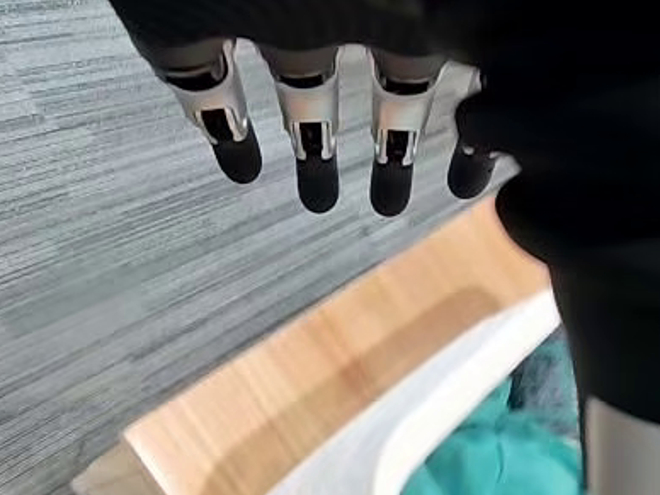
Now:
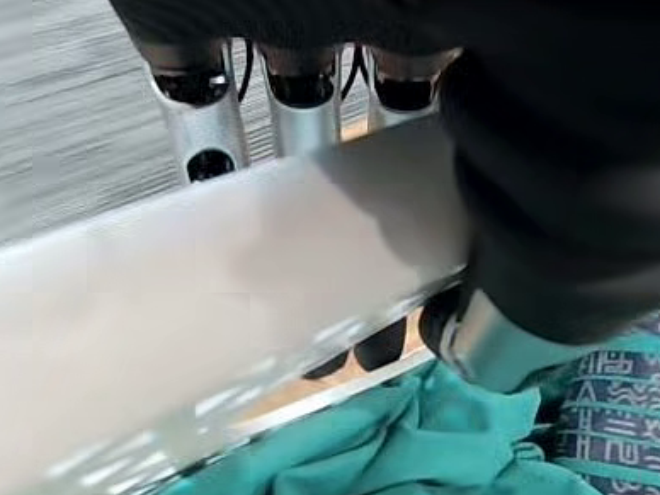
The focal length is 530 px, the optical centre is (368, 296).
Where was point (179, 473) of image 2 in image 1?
out of view
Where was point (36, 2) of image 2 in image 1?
out of view
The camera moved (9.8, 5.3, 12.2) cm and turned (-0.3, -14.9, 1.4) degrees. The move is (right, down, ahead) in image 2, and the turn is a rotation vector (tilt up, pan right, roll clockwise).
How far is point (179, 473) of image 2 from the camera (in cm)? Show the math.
Same point in image 1: out of view, so can't triangulate
Estimated depth ≈ 13.8 cm
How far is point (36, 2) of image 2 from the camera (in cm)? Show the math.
Same point in image 1: out of view, so can't triangulate
Estimated depth ≈ 63.9 cm
